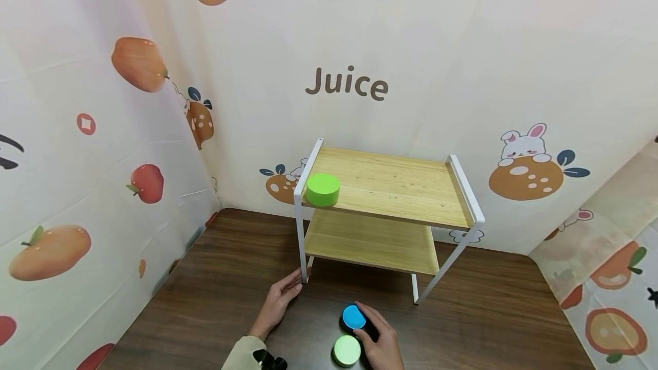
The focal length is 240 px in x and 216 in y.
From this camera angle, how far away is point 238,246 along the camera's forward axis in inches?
27.26

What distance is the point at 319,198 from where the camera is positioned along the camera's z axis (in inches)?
14.89

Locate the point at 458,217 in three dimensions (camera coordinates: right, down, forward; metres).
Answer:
(0.212, 0.058, 0.392)

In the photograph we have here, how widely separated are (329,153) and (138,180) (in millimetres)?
404

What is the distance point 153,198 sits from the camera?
54.3cm

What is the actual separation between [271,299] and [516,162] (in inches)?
24.74

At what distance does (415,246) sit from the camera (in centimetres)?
54.0

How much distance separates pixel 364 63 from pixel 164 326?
733mm

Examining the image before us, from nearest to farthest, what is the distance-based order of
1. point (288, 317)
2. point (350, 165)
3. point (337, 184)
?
point (337, 184) < point (350, 165) < point (288, 317)

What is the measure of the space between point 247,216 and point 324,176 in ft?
1.671

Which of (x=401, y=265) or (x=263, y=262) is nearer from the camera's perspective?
(x=401, y=265)

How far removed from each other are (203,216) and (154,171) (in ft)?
0.743

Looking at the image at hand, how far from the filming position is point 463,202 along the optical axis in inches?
16.56

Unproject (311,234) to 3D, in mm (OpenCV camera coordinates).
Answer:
(-40, 124, 548)

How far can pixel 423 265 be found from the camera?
50.8cm

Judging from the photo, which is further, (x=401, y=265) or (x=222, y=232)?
(x=222, y=232)

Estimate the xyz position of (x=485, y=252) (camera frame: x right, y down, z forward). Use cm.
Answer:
(48.5, 23.2, 73.9)

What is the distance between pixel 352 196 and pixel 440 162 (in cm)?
24.5

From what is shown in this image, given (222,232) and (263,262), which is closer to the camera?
(263,262)

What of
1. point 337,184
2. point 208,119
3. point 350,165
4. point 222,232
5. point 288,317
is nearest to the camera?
point 337,184

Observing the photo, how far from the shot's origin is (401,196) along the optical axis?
42.2 cm

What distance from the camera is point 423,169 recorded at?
1.627 feet

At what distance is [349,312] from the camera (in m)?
0.527
